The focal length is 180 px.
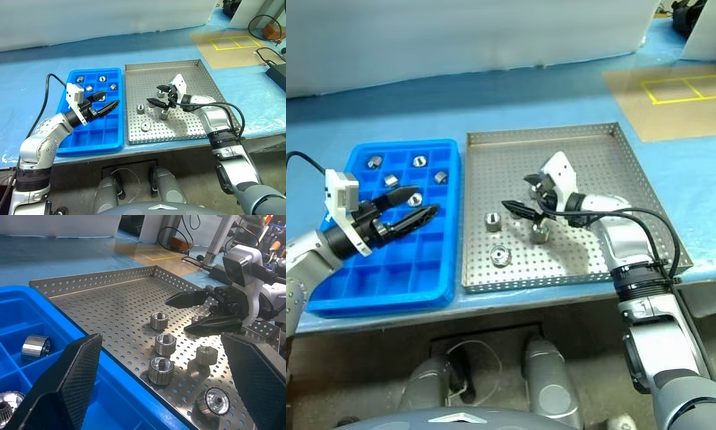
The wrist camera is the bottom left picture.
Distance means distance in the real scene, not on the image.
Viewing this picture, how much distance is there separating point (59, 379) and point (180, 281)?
557mm

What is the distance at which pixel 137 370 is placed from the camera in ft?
0.855

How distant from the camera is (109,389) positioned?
173mm

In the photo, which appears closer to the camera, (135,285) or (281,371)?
(281,371)

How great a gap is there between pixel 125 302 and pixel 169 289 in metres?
0.198

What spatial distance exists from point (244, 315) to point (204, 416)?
0.150m

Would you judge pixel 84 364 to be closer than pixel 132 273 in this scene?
Yes

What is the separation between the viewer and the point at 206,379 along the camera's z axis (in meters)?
0.277

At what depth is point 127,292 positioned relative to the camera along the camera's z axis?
46.9 centimetres

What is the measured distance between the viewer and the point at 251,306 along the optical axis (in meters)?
0.245

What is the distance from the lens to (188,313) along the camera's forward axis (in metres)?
0.447

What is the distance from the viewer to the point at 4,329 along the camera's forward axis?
23.4 cm

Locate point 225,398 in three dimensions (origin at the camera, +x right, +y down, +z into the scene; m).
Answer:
(0.111, 0.100, 0.231)

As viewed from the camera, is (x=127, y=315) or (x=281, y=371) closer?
(x=281, y=371)

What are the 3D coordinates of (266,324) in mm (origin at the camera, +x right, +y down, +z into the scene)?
(313, 1, 438)

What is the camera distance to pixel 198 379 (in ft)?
0.892

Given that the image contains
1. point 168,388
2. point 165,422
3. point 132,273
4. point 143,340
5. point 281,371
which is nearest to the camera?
point 281,371

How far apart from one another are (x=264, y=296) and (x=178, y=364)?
16.8 cm

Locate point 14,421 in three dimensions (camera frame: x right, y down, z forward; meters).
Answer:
(-0.038, 0.029, 0.051)

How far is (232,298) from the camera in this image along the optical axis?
0.833 ft

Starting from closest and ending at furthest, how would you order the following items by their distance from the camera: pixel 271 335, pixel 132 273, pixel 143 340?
pixel 143 340
pixel 271 335
pixel 132 273

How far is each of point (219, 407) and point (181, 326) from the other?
0.199 meters

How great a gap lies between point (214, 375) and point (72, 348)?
0.270 m
